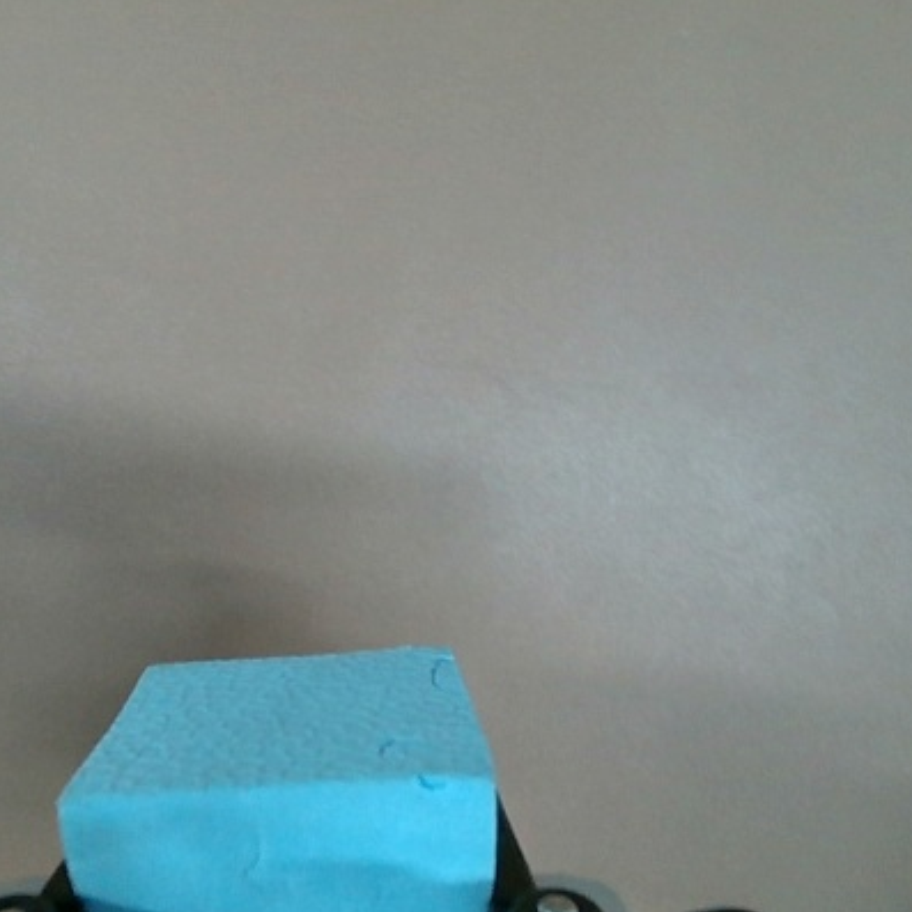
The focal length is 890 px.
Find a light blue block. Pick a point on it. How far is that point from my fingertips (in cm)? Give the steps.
Where the fingertips would meet: pixel (304, 819), depth: about 16.4 cm
Light blue block: pixel (279, 823), depth: about 11.7 cm
Forward = object depth - fingertip depth = 11.7 - 16.4 = -4.7 cm
Right of the fingertips: about 0.0 cm
Down from the fingertips: about -1.7 cm
Total distance = sqrt(forward^2 + right^2 + down^2) = sqrt((-4.7)^2 + 0.0^2 + (-1.7)^2) = 5.0 cm
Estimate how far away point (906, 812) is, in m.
0.29
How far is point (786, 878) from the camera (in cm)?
29.2
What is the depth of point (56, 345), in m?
0.30
